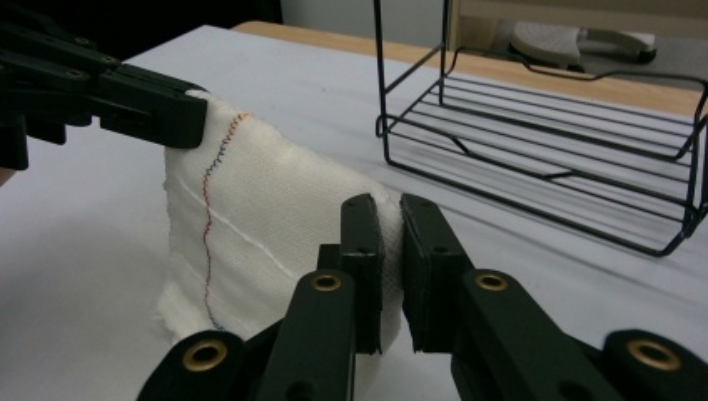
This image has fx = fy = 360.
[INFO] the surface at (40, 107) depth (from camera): 0.132 m
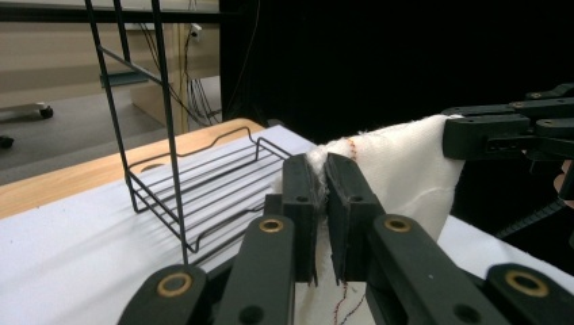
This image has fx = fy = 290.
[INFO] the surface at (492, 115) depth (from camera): 0.163 m
